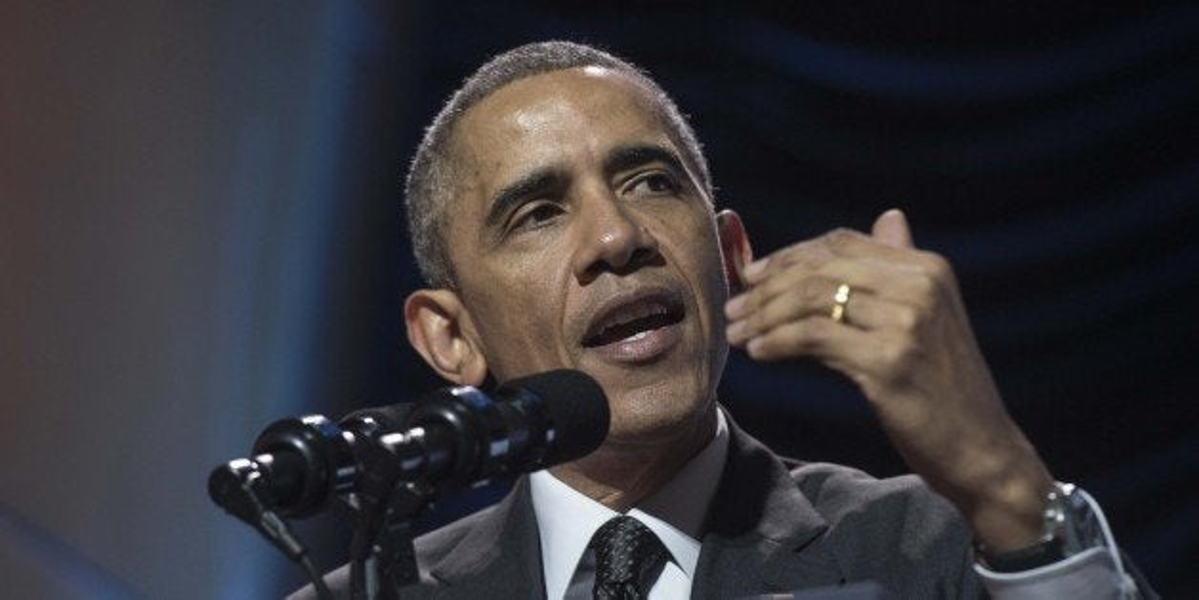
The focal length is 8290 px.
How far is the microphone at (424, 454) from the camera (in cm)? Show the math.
Edge pixels: (207, 485), (610, 411)
Physical span parallel to the image plane ≈ 19.4 cm
Apparent span = √((610 - 207)² + (485 - 411)²) = 410 px
Distance = focal length · physical span / apparent span = 8290 · 19.4 / 410 = 392.3 cm
